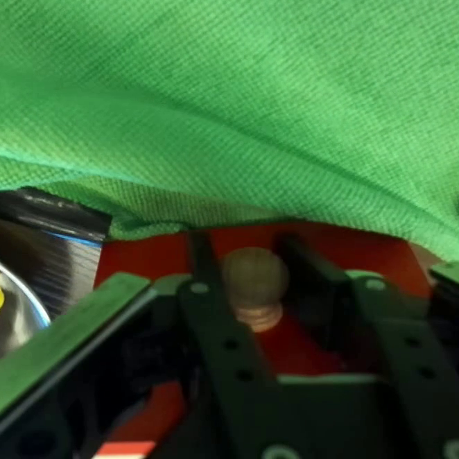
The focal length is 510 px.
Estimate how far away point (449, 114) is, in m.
0.17
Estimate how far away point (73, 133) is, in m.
0.17
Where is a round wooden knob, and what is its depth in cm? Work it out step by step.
Pixel: (256, 279)
Edge pixels: (247, 247), (269, 328)
Size in pixels = √((269 − 247)² + (328 − 247)²) = 84 px
Real size ≈ 2.7 cm
Distance = focal length × real size ÷ size in pixels = 510 × 2.7 ÷ 84 = 16.4 cm
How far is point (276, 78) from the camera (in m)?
0.17
